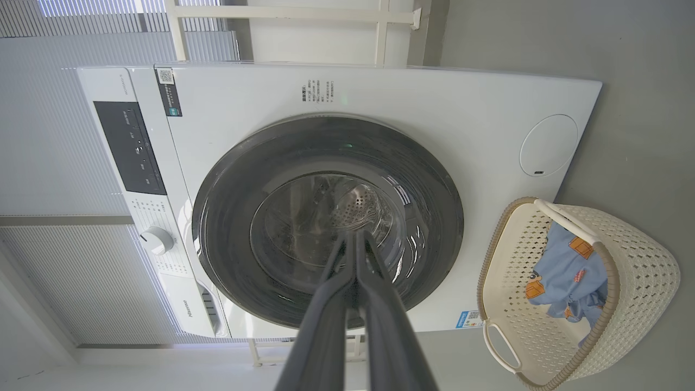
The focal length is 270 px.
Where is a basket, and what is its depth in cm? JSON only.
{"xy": [541, 337], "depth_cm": 47.8}
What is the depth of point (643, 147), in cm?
36.3
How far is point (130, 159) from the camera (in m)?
0.419
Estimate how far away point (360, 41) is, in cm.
111.0
